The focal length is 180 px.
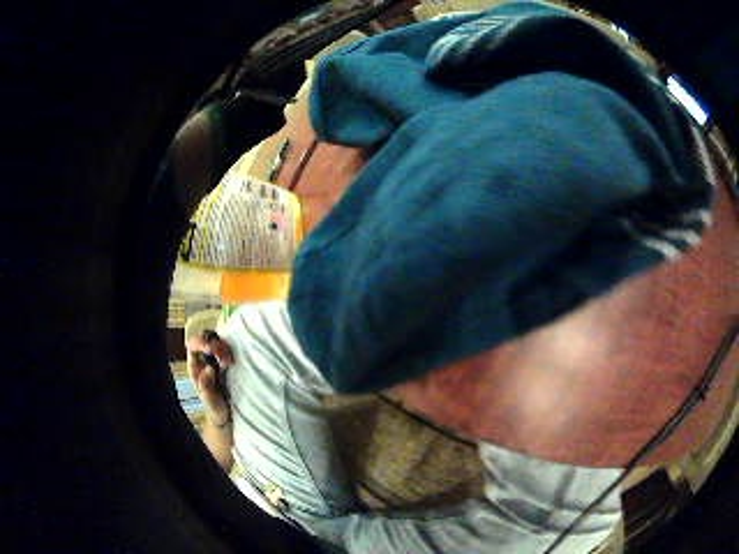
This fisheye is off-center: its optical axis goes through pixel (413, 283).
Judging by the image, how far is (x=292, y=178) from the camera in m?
0.163
